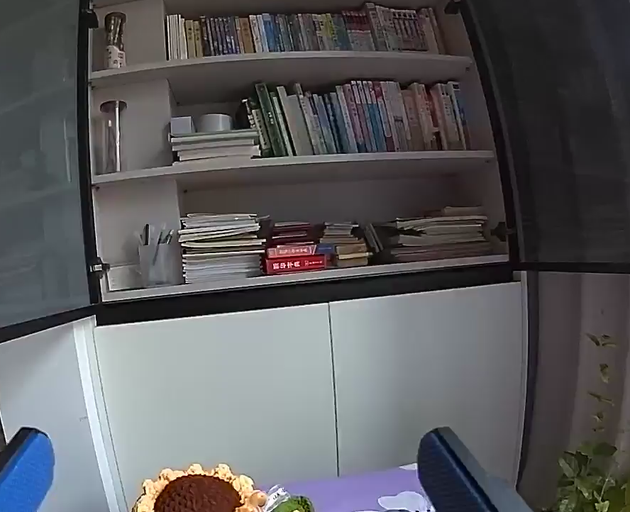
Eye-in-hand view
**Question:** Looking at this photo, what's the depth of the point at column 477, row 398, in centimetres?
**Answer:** 102.4 cm

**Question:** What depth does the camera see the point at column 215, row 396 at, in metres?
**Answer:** 0.895 m

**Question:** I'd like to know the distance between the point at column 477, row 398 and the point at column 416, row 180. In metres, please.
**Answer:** 0.679 m

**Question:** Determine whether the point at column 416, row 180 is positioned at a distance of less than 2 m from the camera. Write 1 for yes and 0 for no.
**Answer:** 1

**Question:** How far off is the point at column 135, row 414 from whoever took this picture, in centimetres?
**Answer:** 86.1 cm

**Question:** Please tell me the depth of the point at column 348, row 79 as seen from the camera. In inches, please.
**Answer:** 45.3 in

